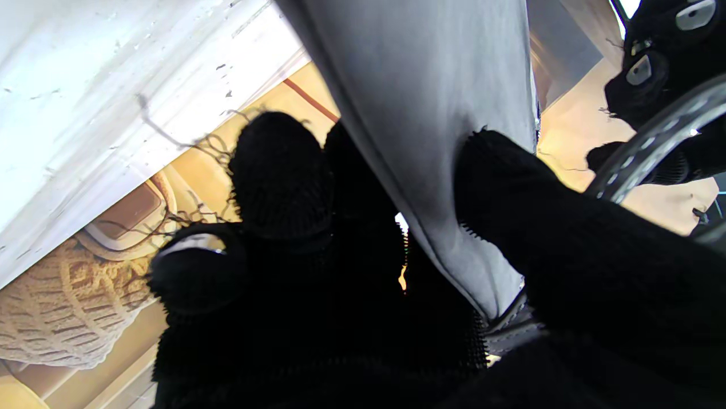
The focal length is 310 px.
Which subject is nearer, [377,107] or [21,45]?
[377,107]

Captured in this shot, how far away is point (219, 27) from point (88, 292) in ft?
1.342

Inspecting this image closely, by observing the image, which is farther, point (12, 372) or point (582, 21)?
point (582, 21)

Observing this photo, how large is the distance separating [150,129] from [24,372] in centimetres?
37.3

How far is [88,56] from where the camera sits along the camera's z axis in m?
0.169

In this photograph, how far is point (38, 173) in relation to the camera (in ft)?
0.756

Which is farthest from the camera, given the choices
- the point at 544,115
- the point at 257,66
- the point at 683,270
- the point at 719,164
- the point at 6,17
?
the point at 544,115

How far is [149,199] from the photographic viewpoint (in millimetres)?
457

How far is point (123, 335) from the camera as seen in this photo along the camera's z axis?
42.1cm

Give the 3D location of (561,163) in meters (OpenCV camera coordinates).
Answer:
(0.475, -0.098, 0.749)

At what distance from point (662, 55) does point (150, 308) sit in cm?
57.4

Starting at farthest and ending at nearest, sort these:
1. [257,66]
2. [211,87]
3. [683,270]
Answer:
[257,66]
[211,87]
[683,270]

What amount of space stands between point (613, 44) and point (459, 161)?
1083 mm

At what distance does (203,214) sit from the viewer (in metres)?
0.473

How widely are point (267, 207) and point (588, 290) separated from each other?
0.063m

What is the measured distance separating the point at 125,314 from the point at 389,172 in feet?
1.668

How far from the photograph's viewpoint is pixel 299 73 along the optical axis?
1.815 ft

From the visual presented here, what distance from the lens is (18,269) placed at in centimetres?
37.7

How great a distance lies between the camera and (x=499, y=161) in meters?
0.078

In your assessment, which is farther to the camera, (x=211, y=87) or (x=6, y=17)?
(x=211, y=87)

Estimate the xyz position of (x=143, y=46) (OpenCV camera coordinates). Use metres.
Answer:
(-0.139, -0.100, 0.196)

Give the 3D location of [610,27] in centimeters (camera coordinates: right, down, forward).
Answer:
(67.8, -48.5, 84.8)

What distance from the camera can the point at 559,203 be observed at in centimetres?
6.6
